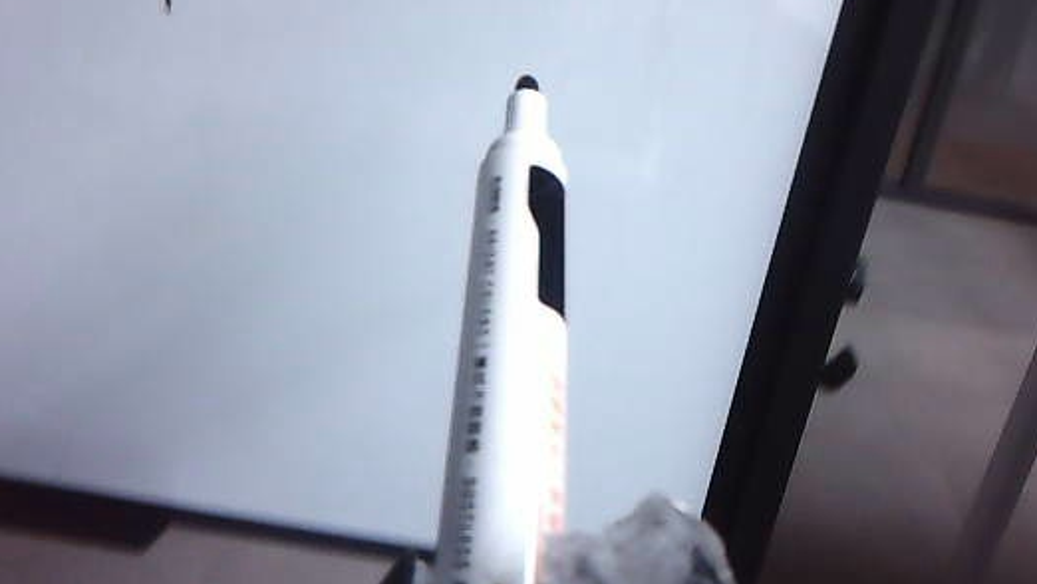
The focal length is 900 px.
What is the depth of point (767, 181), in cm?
44.2
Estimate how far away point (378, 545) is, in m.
0.546
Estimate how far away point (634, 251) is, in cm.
46.0
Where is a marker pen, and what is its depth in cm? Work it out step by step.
Location: (505, 461)
Endpoints: (457, 384), (563, 396)
Span in pixels = sqrt((563 - 457)^2 + (396 - 384)^2) = 107 px
True span: about 1.4 cm
Depth = focal length * true span / span in pixels = 900 * 1.4 / 107 = 11.8 cm
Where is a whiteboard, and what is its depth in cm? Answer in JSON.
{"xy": [205, 203], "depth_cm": 46.5}
